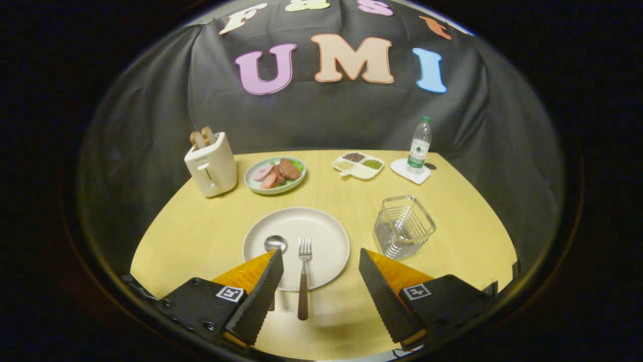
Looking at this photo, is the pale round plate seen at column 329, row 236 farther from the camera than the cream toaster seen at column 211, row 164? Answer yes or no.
No.
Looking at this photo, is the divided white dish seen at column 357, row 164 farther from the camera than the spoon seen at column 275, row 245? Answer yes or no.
Yes.
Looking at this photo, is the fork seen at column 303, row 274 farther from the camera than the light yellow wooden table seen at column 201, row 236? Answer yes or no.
No.
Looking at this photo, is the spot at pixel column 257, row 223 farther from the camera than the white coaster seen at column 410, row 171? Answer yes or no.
No.
